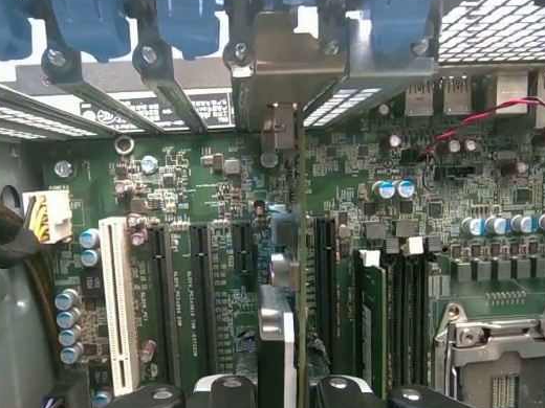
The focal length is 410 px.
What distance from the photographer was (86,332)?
0.201 m

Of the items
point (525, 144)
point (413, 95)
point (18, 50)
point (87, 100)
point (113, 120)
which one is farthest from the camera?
point (525, 144)

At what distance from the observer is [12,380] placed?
17.1 cm

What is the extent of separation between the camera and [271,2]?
90 mm

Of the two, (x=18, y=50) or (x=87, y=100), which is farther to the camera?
(x=87, y=100)

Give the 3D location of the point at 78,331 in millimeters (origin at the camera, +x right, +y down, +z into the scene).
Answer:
(-97, 63, 198)

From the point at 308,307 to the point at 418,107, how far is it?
0.109m

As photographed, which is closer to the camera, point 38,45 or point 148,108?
point 38,45

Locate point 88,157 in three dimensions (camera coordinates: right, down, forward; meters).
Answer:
(-0.089, -0.023, 0.198)

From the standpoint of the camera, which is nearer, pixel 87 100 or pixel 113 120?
pixel 87 100

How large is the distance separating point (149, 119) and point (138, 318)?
0.100 meters

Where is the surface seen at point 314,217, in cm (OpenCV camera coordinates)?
(2.1, 0.7, 20.8)

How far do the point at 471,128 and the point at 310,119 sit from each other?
9.1 cm

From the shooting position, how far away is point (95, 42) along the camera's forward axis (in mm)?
82

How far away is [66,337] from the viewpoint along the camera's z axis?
19.5cm

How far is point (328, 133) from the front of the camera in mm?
206

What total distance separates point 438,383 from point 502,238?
83 mm

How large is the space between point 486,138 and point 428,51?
0.134 m

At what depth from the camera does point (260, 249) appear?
0.206 meters

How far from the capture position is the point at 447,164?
0.210 m

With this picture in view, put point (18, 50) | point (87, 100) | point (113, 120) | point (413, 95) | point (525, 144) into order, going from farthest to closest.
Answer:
point (525, 144), point (413, 95), point (113, 120), point (87, 100), point (18, 50)

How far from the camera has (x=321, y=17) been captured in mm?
94
